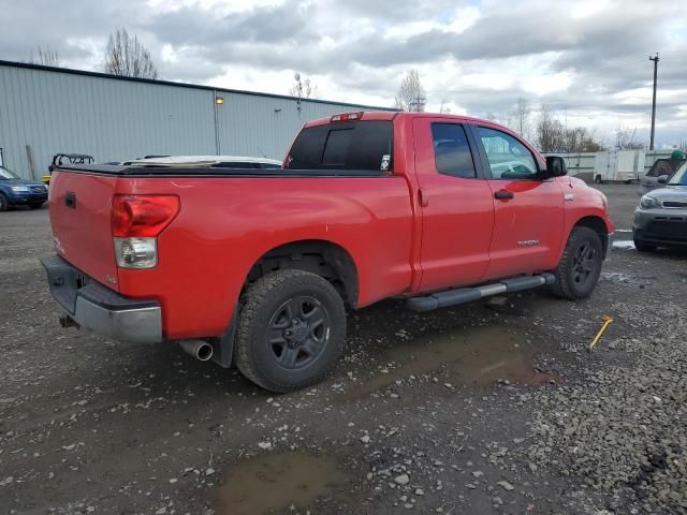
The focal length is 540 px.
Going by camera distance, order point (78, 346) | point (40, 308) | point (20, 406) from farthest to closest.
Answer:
point (40, 308) > point (78, 346) > point (20, 406)

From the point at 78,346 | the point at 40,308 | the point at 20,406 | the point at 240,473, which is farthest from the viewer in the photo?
the point at 40,308

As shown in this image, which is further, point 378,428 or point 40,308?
point 40,308

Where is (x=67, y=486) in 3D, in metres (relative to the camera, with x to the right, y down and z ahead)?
(-1.39, 1.15, 2.72)

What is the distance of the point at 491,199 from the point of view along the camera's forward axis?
4746mm

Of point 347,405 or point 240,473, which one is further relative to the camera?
point 347,405

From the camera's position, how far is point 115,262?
3.00 metres

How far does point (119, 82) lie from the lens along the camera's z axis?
2362 centimetres

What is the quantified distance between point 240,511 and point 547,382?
2433 mm

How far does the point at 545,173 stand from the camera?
16.9 ft

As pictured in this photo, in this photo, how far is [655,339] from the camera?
4812mm

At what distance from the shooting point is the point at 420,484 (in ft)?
8.96

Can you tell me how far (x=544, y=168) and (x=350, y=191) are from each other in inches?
99.1

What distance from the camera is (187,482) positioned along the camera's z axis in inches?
108

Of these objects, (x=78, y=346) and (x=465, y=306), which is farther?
(x=465, y=306)

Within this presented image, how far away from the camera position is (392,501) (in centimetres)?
260

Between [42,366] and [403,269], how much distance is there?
290 centimetres

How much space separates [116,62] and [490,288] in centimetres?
4543

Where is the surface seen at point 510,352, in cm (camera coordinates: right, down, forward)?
(140, 80, 455)

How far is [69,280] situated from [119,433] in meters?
1.17

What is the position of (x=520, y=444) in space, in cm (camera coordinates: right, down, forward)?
(101, 107, 309)

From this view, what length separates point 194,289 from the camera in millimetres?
3121

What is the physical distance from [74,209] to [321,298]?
1.70m
